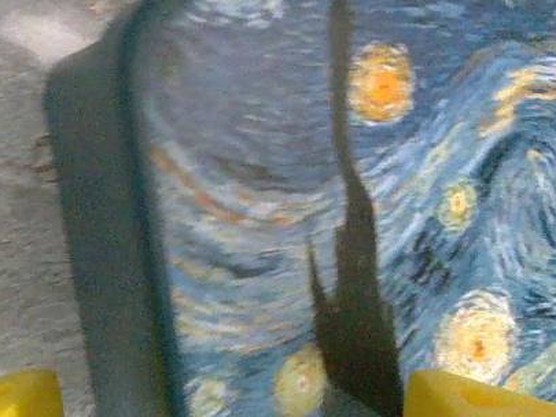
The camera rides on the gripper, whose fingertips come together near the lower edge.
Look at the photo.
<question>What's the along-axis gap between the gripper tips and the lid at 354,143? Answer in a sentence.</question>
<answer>The gripper's remaining advance to be level with the lid at 354,143 is 0.3 in.</answer>
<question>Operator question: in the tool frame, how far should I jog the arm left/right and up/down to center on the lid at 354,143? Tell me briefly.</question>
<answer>Go 0.7 in right and 1.7 in up.</answer>
